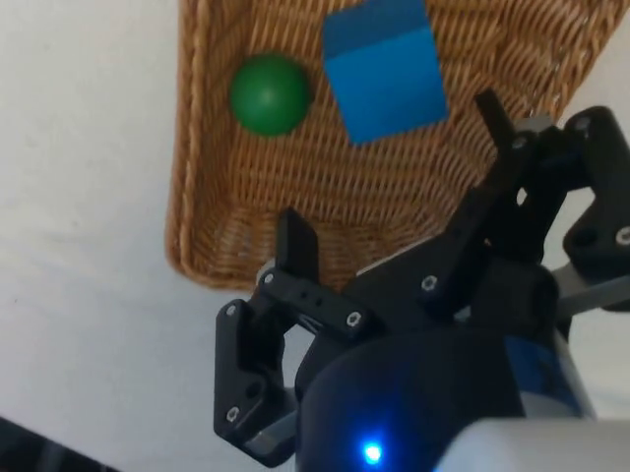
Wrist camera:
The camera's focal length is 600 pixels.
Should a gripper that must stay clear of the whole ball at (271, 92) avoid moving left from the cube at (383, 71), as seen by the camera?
Yes
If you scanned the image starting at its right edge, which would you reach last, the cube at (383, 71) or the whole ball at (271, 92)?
The whole ball
